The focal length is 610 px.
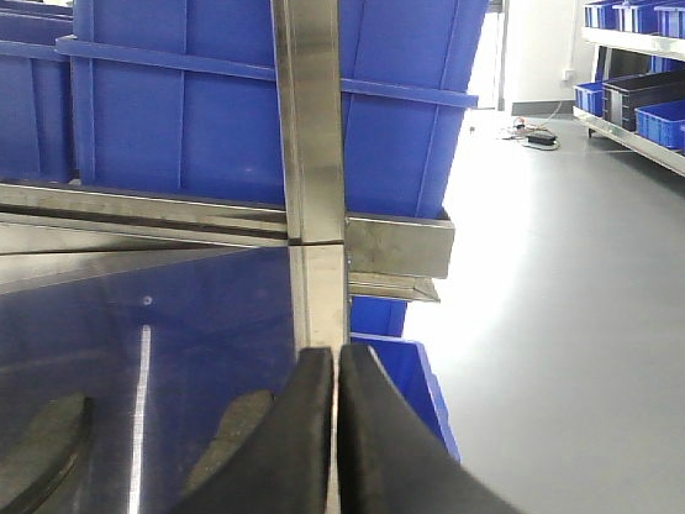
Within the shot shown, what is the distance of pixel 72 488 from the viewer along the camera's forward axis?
1.102 ft

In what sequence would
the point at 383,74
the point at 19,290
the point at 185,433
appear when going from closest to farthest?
the point at 185,433, the point at 19,290, the point at 383,74

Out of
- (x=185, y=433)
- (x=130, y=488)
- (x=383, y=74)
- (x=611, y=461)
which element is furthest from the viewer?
(x=611, y=461)

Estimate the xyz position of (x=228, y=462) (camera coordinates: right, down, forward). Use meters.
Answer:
(-0.015, 0.027, 0.081)

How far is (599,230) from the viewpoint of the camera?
2.98 metres

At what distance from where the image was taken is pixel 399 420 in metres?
0.09

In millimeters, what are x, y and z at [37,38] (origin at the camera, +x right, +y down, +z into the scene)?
(-472, -338, 931)

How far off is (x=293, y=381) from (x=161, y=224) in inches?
24.48

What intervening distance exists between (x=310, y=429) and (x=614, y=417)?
1.88 meters

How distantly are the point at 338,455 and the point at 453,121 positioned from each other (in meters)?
0.64

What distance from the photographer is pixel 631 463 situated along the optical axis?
5.181 ft

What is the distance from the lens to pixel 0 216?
657 mm

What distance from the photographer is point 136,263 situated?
2.024ft

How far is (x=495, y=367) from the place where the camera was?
199.1 centimetres

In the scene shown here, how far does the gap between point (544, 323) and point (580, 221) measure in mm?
1064

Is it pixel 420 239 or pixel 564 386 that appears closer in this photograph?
pixel 420 239

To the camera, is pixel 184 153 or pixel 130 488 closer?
pixel 130 488

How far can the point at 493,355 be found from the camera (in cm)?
205.8

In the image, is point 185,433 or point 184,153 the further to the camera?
point 184,153

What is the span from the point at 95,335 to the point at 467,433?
140.6 cm

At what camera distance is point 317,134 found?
60.8cm

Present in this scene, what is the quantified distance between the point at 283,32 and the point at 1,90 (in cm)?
37.1

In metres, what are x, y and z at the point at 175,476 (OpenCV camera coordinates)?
(-0.092, 0.121, 0.341)
